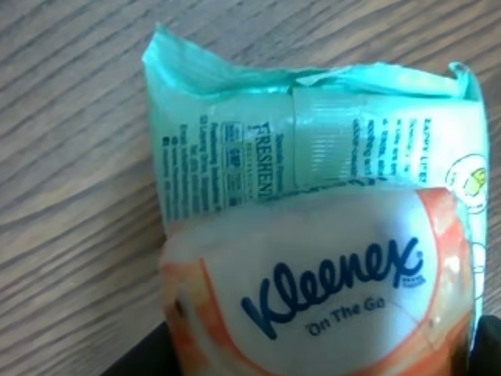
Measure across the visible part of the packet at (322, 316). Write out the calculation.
True size ≈ 4.9 cm
Edges: (166, 316), (470, 316)
Size in the image = 470 - 166 = 304 px
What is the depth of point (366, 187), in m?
0.088
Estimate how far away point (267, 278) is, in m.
0.076
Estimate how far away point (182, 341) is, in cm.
7.9
